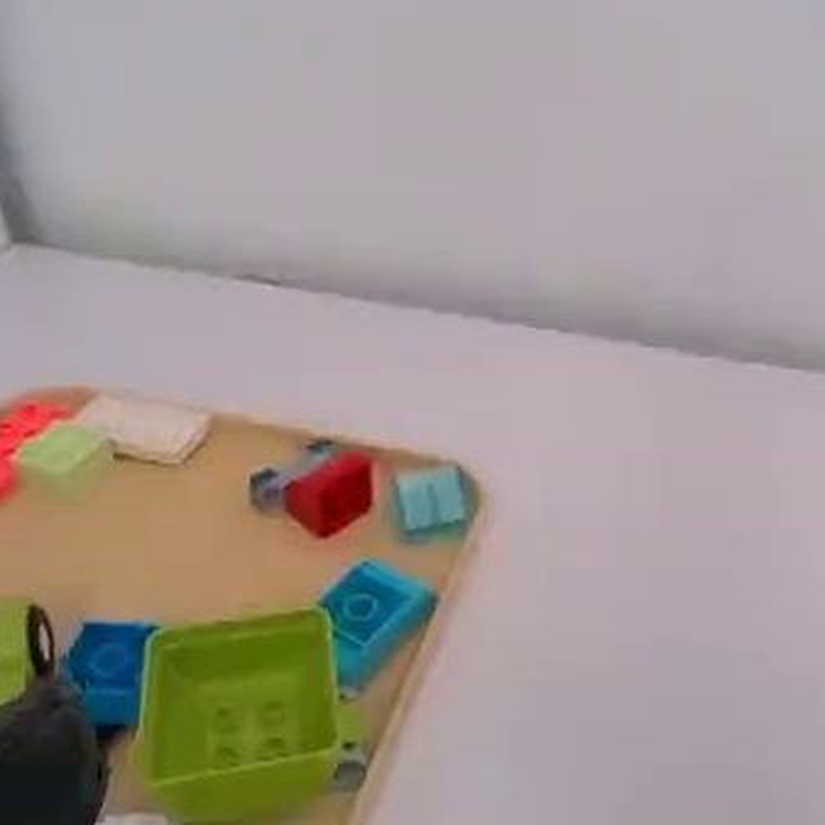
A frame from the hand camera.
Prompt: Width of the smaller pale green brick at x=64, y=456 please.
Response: It's about 1.5 in across.

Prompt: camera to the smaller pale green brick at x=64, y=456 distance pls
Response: It's roughly 17.9 in from the lens.

